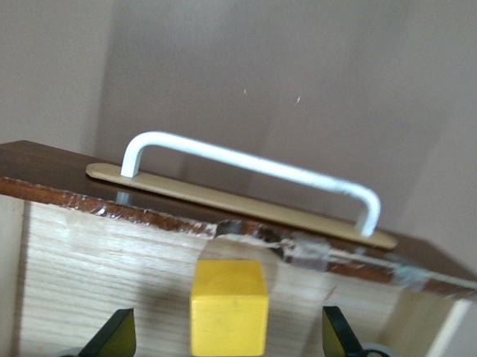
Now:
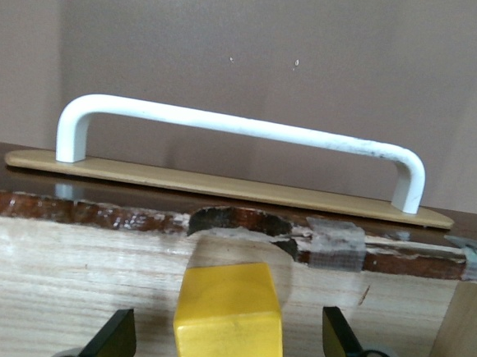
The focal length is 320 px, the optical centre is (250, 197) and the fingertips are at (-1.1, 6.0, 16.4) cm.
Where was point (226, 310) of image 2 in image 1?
[229, 292]
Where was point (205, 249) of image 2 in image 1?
[213, 246]
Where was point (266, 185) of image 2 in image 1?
[264, 204]
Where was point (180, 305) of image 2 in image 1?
[195, 285]
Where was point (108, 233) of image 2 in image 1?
[141, 227]
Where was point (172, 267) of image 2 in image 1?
[186, 257]
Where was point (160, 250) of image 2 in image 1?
[179, 244]
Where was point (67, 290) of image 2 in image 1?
[103, 267]
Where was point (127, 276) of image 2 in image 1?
[151, 261]
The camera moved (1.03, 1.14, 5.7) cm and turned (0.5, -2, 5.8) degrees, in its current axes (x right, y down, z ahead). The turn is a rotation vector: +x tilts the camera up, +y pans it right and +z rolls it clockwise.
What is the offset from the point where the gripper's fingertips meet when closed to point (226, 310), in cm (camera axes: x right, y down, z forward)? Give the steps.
Same point in image 1: (229, 292)
Lens distortion: small
Corrected for the turn = (229, 292) rotated by (-0.5, 2, -5.8) degrees = (250, 296)
Disparity in x = 250 - 226 = 24 px
Pixels from centre = 250 - 250 = 0 px
Depth = (focal length * move right - pixels from centre * move ahead) / disparity = (320 * 1.03 - 0 * 5.7) / 24 = (329.6 - 0) / 24 = 329.6 / 24 = 13.7 cm
Right of the camera = (x - centre x) * depth / focal length = (226 - 250) * 13.7 / 320 = -1.0 cm
Down from the camera = (y - centre y) * depth / focal length = (310 - 197) * 13.7 / 320 = 4.8 cm
Offset = (right, down, depth) - fingertips = (-1.0, 4.8, 13.7) - (-1.1, 6.0, 16.4) = (0.1, -1.2, -2.7) cm
Would the fingertips close on that exact spot? maybe
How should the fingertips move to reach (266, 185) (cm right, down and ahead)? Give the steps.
Same point in image 1: (264, 204)
Lens distortion: small
Corrected for the turn = (264, 204) rotated by (-0.5, 2, -5.8) degrees = (276, 205)
Disparity in y = 205 - 185 = 20 px
Pixels from centre = 205 - 197 = 8 px
Depth = (focal length * move down - pixels from centre * move ahead) / disparity = (320 * 1.14 - 8 * 5.7) / 20 = (364.8 - 45.6) / 20 = 319.2 / 20 = 16.0 cm
Right of the camera = (x - centre x) * depth / focal length = (266 - 250) * 16.0 / 320 = 0.8 cm
Down from the camera = (y - centre y) * depth / focal length = (185 - 197) * 16.0 / 320 = -0.6 cm
Offset = (right, down, depth) - fingertips = (0.8, -0.6, 16.0) - (-1.1, 6.0, 16.4) = (1.9, -6.6, -0.4) cm
Would the fingertips close on that exact spot? no
